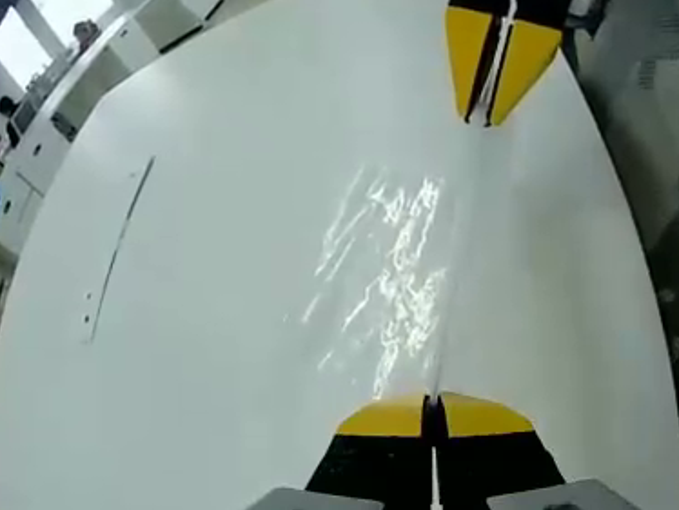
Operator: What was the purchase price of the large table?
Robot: The photo cannot show that.
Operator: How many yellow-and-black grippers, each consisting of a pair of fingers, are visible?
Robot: There are two yellow-and-black grippers visible.
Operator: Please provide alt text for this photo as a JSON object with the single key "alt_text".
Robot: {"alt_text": "Robotic gripper fingers above a white surface, with bright, streaky reflections near the centre."}
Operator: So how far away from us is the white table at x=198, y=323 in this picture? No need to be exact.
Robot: 343mm.
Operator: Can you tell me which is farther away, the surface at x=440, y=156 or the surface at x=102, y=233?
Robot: The surface at x=102, y=233.
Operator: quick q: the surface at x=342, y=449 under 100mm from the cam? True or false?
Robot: True.
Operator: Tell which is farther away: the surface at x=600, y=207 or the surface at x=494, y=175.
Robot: The surface at x=494, y=175.
